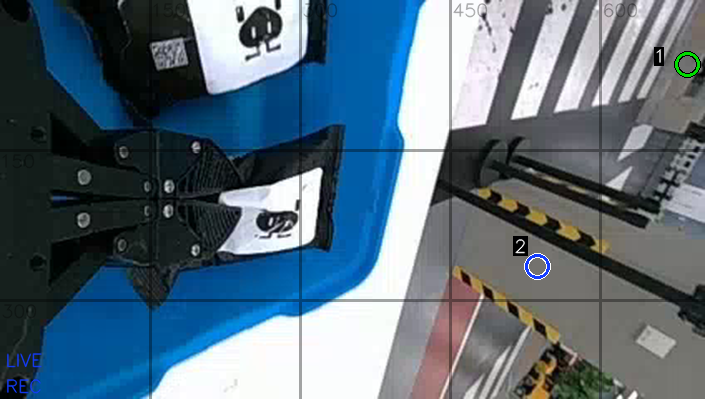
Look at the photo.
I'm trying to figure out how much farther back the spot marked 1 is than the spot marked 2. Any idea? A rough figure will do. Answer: approx. 2.9 metres
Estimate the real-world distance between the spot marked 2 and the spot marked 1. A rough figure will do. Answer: approx. 5.2 metres
